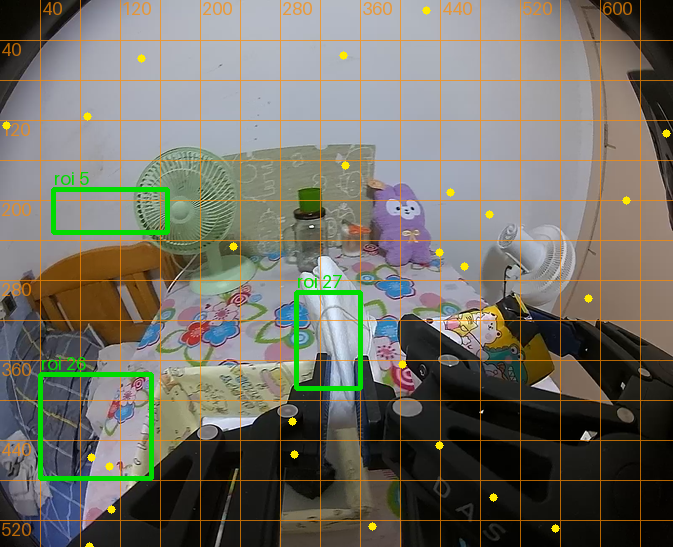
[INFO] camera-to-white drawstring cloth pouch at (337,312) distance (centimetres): 12.1
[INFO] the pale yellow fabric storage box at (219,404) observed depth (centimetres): 25.6
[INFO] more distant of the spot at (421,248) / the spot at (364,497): spot at (421,248)
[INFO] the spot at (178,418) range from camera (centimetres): 22.0
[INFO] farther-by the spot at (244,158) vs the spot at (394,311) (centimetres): 8.5
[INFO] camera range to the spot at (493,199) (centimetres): 72.2
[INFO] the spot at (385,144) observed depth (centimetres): 59.4
